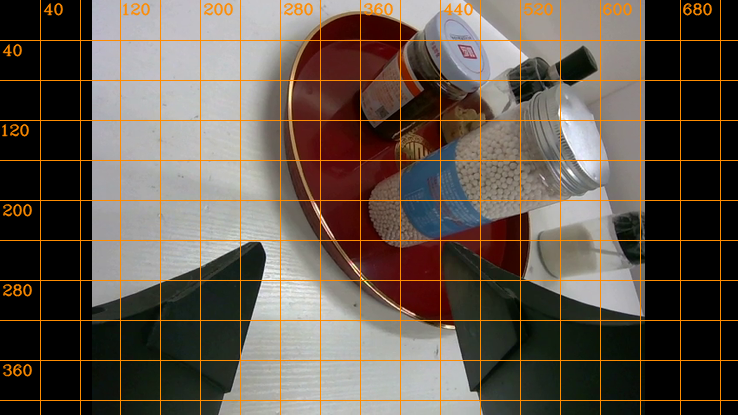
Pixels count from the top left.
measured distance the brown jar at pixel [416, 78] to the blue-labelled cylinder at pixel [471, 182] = 99 millimetres
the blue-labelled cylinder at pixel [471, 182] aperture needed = 54 millimetres
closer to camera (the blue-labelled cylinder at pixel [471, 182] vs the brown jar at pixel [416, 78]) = The blue-labelled cylinder
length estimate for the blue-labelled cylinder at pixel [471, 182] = 154 millimetres
